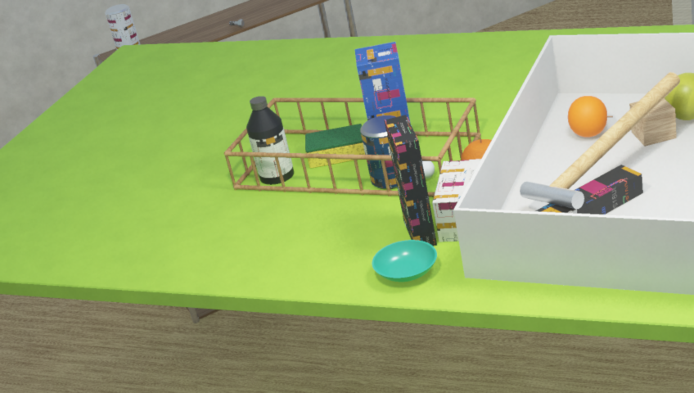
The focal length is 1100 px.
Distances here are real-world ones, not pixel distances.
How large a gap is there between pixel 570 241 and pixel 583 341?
4.675 feet

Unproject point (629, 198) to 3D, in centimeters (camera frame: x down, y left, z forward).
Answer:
(0.3, -44.3, 172.7)

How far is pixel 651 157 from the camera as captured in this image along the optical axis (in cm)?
182.9

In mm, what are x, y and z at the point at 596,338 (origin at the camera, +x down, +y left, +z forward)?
(372, -653, 2891)

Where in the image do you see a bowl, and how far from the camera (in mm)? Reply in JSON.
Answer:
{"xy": [404, 260], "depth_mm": 1703}

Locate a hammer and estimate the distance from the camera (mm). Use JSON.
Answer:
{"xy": [563, 183], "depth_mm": 1693}

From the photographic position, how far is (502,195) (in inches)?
70.16

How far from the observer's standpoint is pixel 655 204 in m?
1.708

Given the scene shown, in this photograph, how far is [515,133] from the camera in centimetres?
183.7

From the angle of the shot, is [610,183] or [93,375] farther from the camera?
[93,375]

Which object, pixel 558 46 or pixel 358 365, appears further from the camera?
pixel 358 365

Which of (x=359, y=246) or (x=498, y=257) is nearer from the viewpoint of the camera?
(x=498, y=257)

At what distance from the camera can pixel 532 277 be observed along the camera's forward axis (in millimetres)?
1594

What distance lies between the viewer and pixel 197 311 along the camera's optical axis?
131.22 inches

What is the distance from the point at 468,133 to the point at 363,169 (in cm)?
19.8

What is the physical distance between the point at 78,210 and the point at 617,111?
3.300 ft

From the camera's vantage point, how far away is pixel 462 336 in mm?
3005

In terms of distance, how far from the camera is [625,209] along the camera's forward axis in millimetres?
1712

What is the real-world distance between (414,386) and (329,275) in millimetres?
1224
